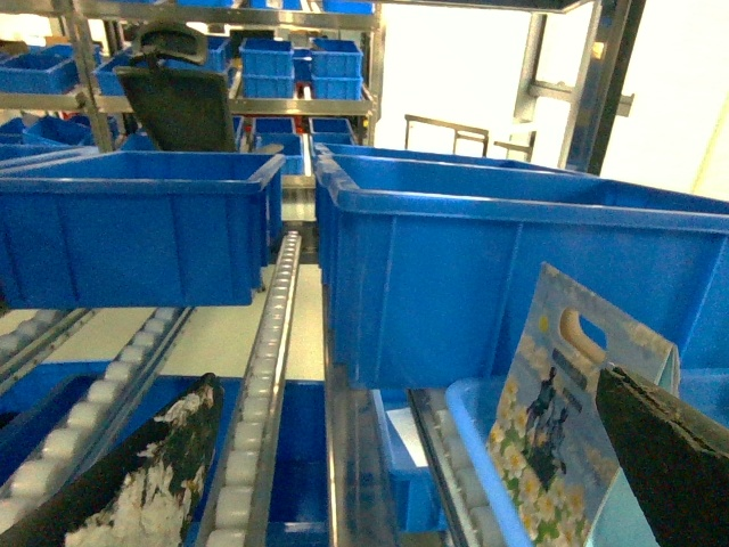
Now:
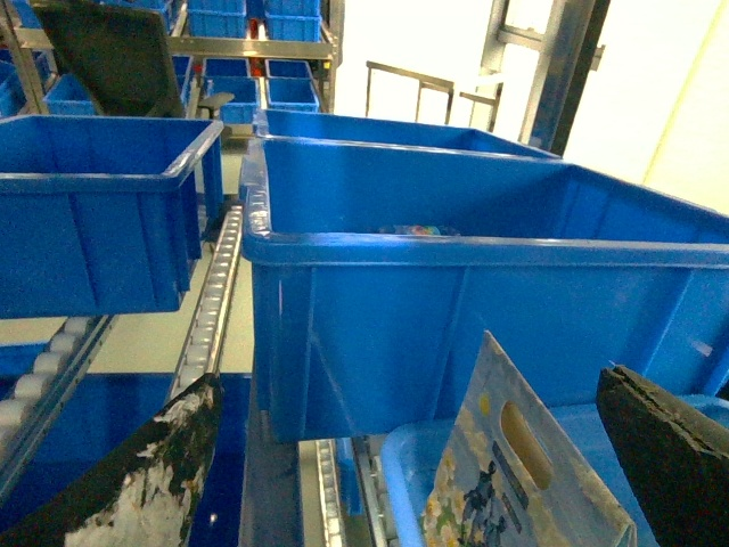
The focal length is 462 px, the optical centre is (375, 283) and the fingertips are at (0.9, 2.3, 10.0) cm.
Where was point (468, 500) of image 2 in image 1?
[531, 412]
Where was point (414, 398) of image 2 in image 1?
[473, 353]
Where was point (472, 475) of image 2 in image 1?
[534, 389]
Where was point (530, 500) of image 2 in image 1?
[588, 379]
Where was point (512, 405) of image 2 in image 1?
[569, 310]
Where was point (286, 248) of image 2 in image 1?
[372, 200]
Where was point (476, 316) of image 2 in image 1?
[529, 272]
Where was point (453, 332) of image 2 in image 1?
[509, 288]
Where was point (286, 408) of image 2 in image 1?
[363, 353]
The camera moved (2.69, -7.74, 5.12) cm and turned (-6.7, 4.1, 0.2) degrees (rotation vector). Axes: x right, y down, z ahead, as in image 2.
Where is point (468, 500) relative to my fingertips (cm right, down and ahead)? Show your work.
In image 1: (531, 412)
Lens distortion: small
Without the rotation = (531, 412) rotated by (6.7, -4.1, -0.2) degrees = (492, 353)
Shift in y = 353 − 500 = -147 px
Pixels from centre = 353 − 283 = 70 px
Depth = (focal length × move down − pixels from centre × move ahead) ÷ shift = (462 × (-7.74) − 70 × 5.12) ÷ (-147) = (-3575.88 − 358.4) ÷ (-147) = -3934.28 ÷ (-147) = 26.8 cm
Right of the camera ≈ 5.5 cm
Down from the camera ≈ 12.7 cm
From the fingertips = (right, down, depth) − fingertips = (5.5, 12.7, 26.8) − (0.9, 2.3, 10.0) = (4.6, 10.4, 16.8) cm
Would the fingertips close on that exact spot? no
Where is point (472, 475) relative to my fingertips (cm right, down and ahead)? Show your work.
In image 1: (534, 389)
Lens distortion: small
Without the rotation = (534, 389) rotated by (6.7, -4.1, -0.2) degrees = (495, 331)
Shift in y = 331 − 475 = -144 px
Pixels from centre = 331 − 283 = 48 px
Depth = (focal length × move down − pixels from centre × move ahead) ÷ shift = (462 × (-7.74) − 48 × 5.12) ÷ (-144) = (-3575.88 − 245.76) ÷ (-144) = -3821.64 ÷ (-144) = 26.5 cm
Right of the camera = (x − centre x) × depth ÷ focal length = (472 − 375) × 26.5 ÷ 462 = 5.6 cm
Down from the camera = (y − centre y) × depth ÷ focal length = (475 − 283) × 26.5 ÷ 462 = 11.0 cm
From the fingertips = (right, down, depth) − fingertips = (5.6, 11.0, 26.5) − (0.9, 2.3, 10.0) = (4.7, 8.7, 16.5) cm
Would the fingertips close on that exact spot? no
